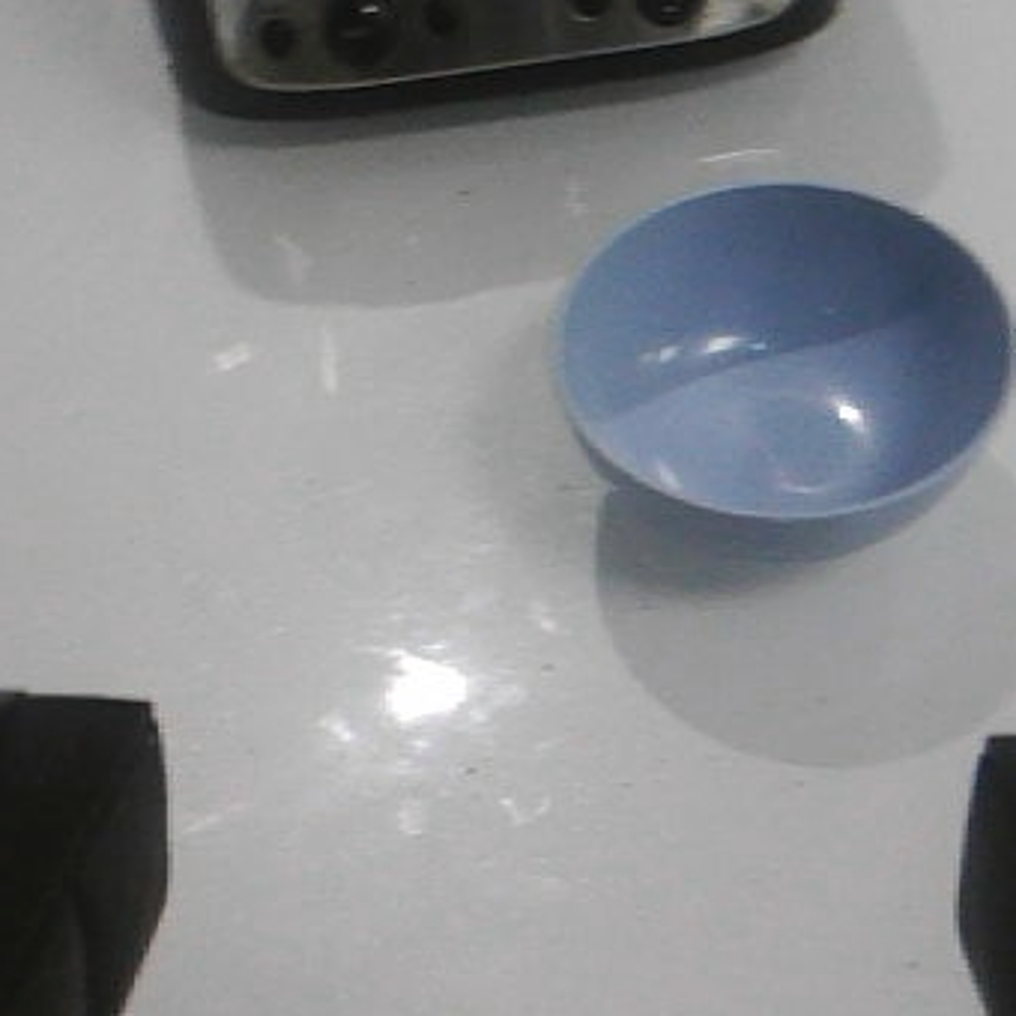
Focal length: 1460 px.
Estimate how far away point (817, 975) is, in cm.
36.5
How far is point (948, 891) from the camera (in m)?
0.376
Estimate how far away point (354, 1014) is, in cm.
36.4
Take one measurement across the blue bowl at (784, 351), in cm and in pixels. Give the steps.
Actual size: about 13.0 cm
Opposite edges: (562, 319), (1004, 393)
Size in pixels = sqrt((1004 - 562)^2 + (393 - 319)^2) = 448 px
